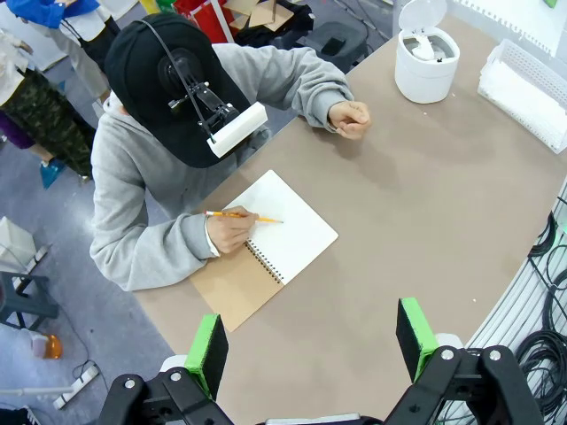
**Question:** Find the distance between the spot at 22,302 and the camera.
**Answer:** 1.385 m

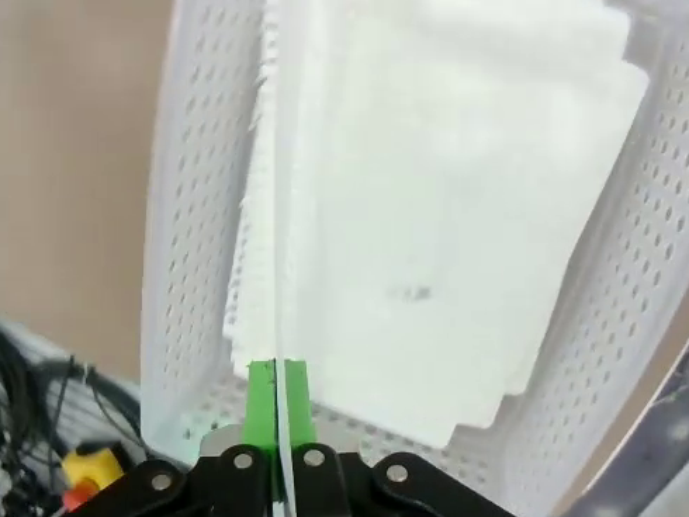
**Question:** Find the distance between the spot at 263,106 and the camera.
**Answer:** 0.240 m

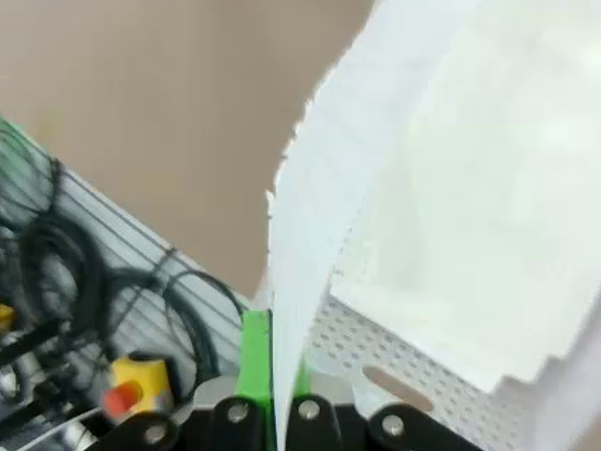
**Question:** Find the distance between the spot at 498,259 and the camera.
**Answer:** 0.319 m

